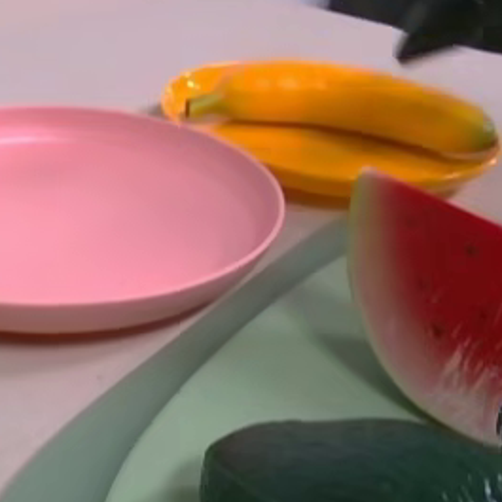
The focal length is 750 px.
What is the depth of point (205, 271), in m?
0.297
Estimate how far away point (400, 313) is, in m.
0.242
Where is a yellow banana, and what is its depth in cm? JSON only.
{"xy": [345, 99], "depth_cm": 44.7}
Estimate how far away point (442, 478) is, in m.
0.137
